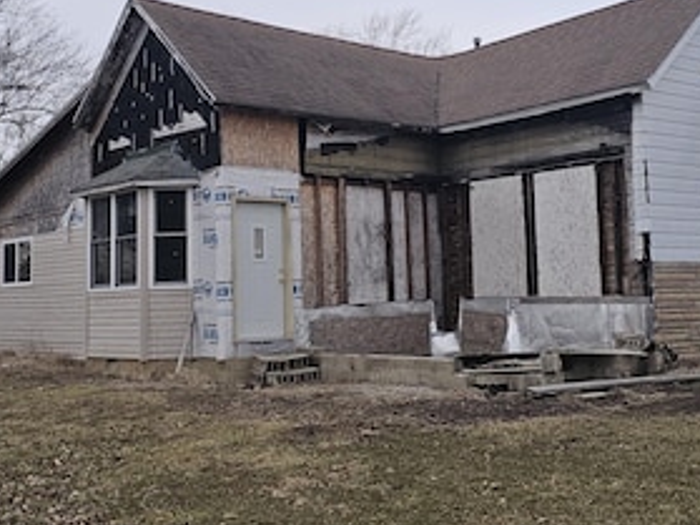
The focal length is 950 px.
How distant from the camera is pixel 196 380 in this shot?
1489 cm

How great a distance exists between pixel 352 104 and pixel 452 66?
458cm

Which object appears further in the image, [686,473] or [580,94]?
[580,94]

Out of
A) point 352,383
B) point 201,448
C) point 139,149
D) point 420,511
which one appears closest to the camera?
point 420,511

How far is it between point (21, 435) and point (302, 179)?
7.37m

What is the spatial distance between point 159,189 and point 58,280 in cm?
415

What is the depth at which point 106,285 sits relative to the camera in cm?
1723

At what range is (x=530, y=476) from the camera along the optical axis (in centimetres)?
768

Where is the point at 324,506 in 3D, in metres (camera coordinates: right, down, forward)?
(-0.17, 1.75, 7.06)

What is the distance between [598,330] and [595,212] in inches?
80.1

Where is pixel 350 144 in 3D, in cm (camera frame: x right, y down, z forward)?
(1, -215, 1725)

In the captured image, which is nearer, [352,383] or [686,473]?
[686,473]

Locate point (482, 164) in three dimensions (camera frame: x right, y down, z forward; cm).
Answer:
(251, -185, 1777)

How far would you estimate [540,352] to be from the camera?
46.8ft

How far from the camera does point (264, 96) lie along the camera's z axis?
52.9ft

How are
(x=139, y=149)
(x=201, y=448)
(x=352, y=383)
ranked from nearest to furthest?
1. (x=201, y=448)
2. (x=352, y=383)
3. (x=139, y=149)

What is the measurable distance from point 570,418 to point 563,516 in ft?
13.4

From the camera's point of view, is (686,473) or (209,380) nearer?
(686,473)

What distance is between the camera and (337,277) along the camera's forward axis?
667 inches

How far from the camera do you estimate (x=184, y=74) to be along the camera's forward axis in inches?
645

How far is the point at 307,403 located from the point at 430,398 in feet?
5.10

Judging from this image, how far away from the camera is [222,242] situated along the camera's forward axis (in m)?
15.7

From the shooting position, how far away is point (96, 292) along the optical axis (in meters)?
17.3
